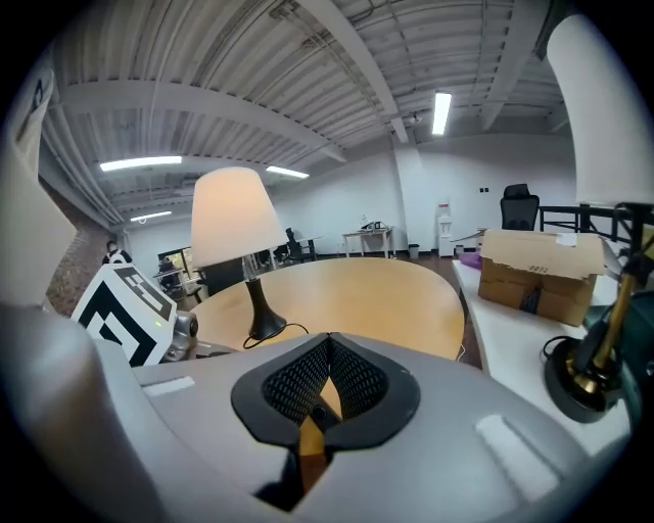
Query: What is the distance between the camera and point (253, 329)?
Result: 0.32 m
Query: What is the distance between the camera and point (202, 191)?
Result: 0.22 m
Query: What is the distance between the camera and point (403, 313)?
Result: 0.34 m
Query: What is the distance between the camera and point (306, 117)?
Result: 2.23 m
